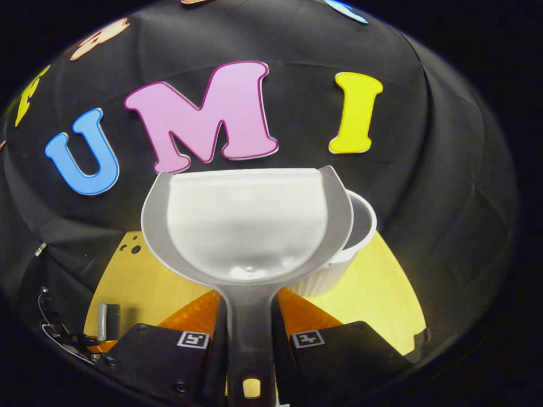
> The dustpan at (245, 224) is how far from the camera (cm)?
~17.1 centimeters.
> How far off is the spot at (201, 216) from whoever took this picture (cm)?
~17.1 centimeters.
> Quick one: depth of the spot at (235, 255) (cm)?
~15.8 centimeters.
